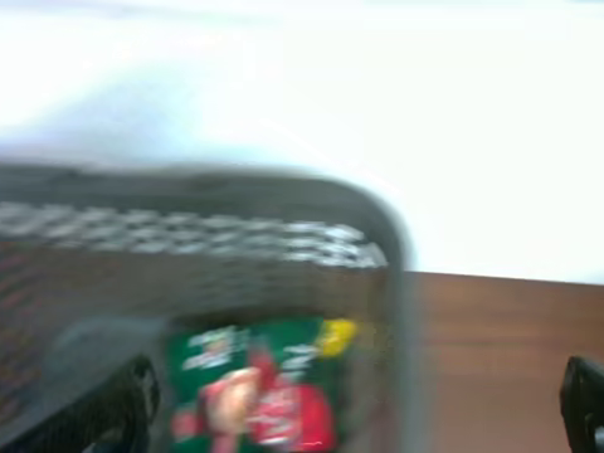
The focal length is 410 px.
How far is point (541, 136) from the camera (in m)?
0.394
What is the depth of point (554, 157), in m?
0.415
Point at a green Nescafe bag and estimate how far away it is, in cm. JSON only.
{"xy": [256, 373], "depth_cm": 43.3}
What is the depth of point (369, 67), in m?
0.340
